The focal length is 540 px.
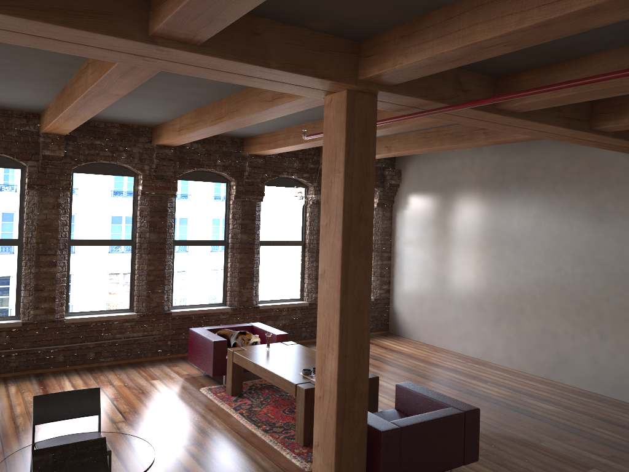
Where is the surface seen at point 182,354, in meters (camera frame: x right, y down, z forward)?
(-2.00, 2.16, 8.21)

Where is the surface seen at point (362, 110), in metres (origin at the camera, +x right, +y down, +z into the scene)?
(0.36, -0.74, 4.01)

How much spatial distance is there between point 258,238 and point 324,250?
196 inches

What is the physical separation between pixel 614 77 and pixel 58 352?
7.12m

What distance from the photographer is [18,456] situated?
2.69 meters

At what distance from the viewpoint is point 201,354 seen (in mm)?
6989

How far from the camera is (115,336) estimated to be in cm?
767

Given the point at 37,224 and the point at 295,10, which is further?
the point at 37,224

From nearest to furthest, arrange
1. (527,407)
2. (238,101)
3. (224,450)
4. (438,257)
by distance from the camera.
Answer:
(224,450)
(238,101)
(527,407)
(438,257)

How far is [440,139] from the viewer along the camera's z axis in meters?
7.13

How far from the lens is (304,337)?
9395 millimetres

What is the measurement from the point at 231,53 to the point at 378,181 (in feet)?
23.5

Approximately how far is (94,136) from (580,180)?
6.64 m

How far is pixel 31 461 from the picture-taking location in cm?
264

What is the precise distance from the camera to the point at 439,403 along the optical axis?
471 cm

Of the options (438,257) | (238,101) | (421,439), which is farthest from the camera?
(438,257)

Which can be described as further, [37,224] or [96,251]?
[96,251]

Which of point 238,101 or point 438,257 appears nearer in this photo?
point 238,101

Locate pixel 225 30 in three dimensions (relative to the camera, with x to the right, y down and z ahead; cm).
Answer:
(-53, -109, 328)

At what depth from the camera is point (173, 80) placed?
16.7ft

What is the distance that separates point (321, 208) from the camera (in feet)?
13.6

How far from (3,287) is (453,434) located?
5.87 m

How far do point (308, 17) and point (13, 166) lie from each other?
5422 millimetres
